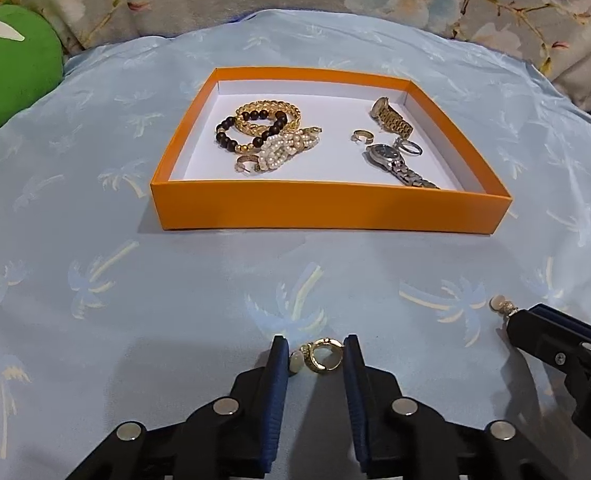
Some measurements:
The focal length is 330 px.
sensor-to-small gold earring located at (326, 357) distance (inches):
5.0
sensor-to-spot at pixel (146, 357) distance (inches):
4.8
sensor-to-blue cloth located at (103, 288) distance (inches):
5.7
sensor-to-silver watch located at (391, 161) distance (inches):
8.8
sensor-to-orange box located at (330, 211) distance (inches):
6.7
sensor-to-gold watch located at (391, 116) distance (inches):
10.7
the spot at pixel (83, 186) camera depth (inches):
7.9
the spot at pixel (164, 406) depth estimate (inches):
4.2
